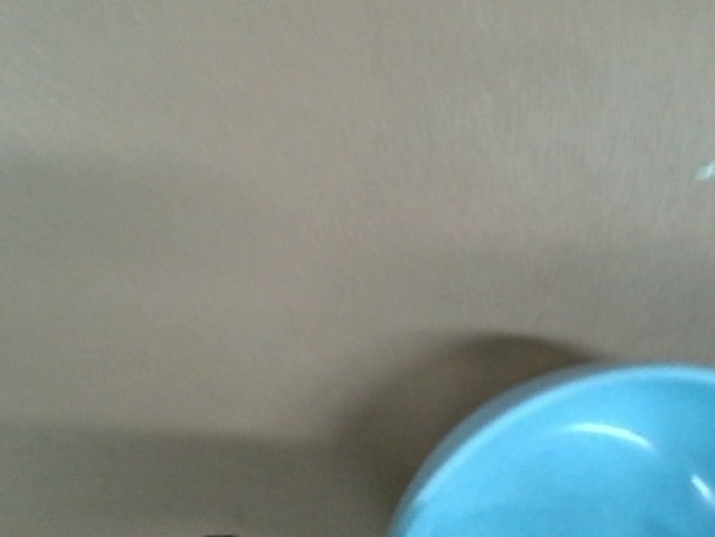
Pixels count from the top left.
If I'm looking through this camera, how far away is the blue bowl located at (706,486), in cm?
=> 20 cm.
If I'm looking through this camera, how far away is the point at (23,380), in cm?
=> 20 cm.
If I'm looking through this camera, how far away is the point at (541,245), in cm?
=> 21 cm.
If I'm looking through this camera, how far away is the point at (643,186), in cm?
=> 21 cm.
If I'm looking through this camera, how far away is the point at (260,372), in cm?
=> 21 cm.
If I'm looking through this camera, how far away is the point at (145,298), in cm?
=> 20 cm.
